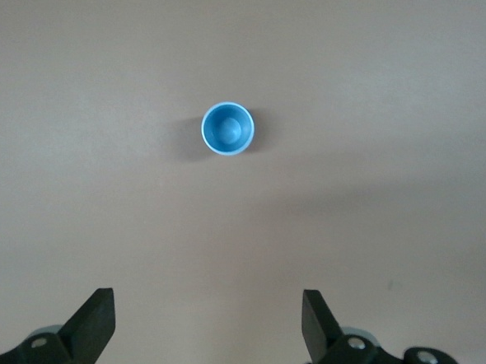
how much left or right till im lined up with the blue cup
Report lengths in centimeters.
1.0cm right.
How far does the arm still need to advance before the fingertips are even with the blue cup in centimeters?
41.4cm.
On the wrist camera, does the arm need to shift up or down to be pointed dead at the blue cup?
Up.
